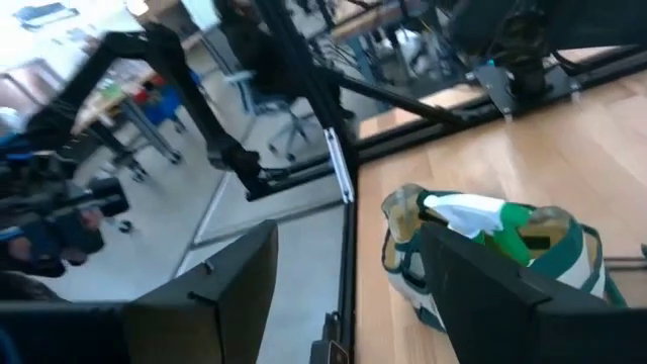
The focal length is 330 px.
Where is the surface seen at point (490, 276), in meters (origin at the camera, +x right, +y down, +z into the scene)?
(0.036, 0.020, 0.069)

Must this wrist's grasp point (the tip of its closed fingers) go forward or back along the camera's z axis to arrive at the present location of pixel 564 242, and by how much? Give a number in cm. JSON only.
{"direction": "forward", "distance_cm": 13.7}

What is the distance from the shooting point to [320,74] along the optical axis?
0.600m

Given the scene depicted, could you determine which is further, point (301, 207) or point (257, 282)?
point (301, 207)

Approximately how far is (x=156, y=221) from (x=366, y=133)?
2.785 metres

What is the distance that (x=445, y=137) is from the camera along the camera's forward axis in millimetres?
651

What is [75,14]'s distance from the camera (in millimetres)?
4281

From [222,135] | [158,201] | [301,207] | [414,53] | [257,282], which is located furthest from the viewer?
[158,201]

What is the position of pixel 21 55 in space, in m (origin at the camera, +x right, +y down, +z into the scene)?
(-3.648, -1.515, 3.962)

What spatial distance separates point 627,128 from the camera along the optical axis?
18.51 inches

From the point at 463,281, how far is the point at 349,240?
1.592 feet

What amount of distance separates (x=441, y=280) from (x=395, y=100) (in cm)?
56.6

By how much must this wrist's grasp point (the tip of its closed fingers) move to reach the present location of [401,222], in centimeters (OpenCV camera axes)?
(7.7, 2.9, 25.1)

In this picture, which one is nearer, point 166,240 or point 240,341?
point 240,341

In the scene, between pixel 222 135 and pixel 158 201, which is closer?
pixel 222 135

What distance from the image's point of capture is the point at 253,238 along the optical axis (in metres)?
0.089

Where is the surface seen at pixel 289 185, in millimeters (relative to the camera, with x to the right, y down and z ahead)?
(-76, 13, 771)

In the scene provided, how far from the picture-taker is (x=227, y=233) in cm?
233.6

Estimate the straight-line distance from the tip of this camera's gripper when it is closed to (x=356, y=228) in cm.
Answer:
47.6

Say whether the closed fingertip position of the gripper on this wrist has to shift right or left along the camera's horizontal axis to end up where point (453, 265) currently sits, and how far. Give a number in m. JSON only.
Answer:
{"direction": "right", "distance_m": 0.023}

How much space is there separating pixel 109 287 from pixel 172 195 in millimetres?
1044

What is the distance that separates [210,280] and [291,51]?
56.8 cm

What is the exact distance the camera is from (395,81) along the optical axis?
2.496 metres

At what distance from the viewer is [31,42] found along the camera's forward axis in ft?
13.160

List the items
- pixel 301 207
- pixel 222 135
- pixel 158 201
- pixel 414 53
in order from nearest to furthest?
pixel 222 135
pixel 301 207
pixel 414 53
pixel 158 201

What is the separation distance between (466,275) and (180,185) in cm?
365.6

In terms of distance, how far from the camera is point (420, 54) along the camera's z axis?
256.7cm
